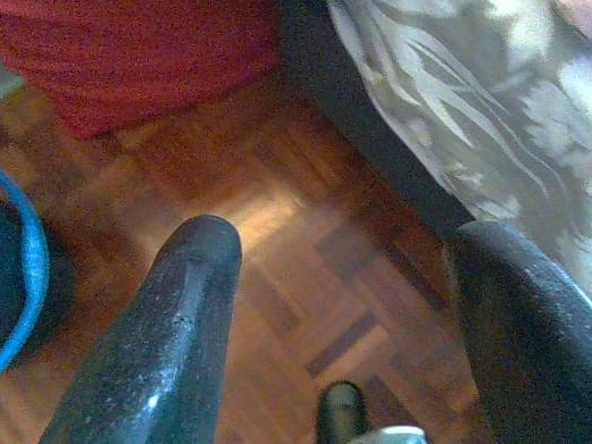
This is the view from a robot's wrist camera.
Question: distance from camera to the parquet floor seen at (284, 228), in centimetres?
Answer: 70.8 cm

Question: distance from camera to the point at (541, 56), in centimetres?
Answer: 32.4 cm

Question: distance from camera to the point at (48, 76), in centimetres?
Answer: 58.3 cm

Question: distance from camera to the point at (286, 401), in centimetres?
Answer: 67.1 cm

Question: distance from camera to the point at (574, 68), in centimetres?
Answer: 31.6 cm

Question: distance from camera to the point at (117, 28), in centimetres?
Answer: 54.9 cm

